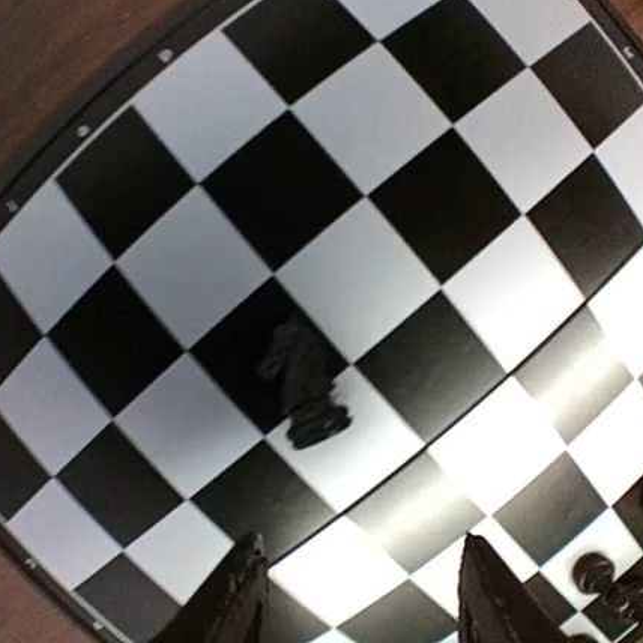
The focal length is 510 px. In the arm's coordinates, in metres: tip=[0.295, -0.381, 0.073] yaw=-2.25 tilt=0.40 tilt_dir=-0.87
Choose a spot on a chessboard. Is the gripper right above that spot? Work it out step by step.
Chessboard: at (403, 143)
Going straight down, the gripper lands at: (352, 480)
Error right in the picture: about 0.012 m
Error up in the picture: about 0.093 m
Picture right, in the arm's axes = (cos(yaw), sin(yaw)) = (cos(-2.25), sin(-2.25)) = (-0.628, -0.778)
Picture up, in the arm's axes = (-sin(yaw), cos(yaw)) = (0.778, -0.628)
Move = error right * picture right + error up * picture up = 0.012 * (-0.628, -0.778) + 0.093 * (0.778, -0.628) = (0.065, -0.068) m
New position = tip + move = (0.295, -0.381) + (0.065, -0.068) = (0.360, -0.449) m
Length of the move = sqrt(0.065^2 + (-0.068)^2) = 0.094 m
Lined up (within 0.02 m)? 0.094 >= 0.02, so no
